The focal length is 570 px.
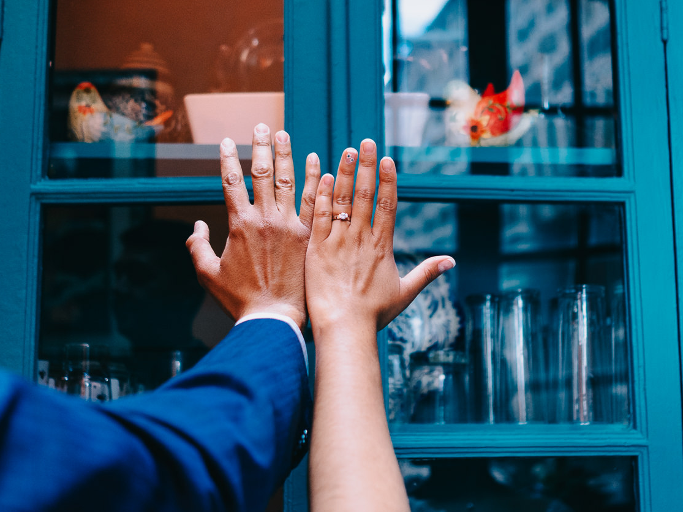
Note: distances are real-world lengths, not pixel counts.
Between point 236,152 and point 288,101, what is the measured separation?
222 millimetres

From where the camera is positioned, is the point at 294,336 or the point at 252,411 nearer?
the point at 252,411

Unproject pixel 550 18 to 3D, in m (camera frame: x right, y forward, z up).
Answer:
(0.39, 1.08, 0.44)

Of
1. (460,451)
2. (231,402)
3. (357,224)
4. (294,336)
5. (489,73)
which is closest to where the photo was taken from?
(231,402)

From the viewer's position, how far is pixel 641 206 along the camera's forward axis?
2.99 feet

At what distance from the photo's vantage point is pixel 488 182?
916mm

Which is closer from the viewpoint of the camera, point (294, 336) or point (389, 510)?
point (389, 510)

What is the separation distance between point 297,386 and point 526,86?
2.69ft

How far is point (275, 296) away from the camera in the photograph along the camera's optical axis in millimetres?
658

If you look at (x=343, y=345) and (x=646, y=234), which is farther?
(x=646, y=234)

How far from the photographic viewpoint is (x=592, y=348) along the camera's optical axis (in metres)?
0.99

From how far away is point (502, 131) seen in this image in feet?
3.37

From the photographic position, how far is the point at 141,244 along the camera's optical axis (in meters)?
1.19

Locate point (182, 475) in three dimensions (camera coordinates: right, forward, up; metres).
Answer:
(-0.10, 0.36, -0.14)

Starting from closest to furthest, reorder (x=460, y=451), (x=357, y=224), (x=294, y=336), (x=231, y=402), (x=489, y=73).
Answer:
(x=231, y=402) < (x=294, y=336) < (x=357, y=224) < (x=460, y=451) < (x=489, y=73)

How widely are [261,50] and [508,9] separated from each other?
0.48 meters

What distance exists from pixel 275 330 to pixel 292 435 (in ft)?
0.35

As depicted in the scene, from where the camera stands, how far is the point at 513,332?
1.03 meters

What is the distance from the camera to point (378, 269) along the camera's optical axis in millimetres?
679

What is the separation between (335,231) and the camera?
2.25 ft

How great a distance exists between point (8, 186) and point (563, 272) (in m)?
0.97

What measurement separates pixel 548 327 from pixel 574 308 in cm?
6

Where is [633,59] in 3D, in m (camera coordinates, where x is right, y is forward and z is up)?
(0.47, 0.94, 0.32)
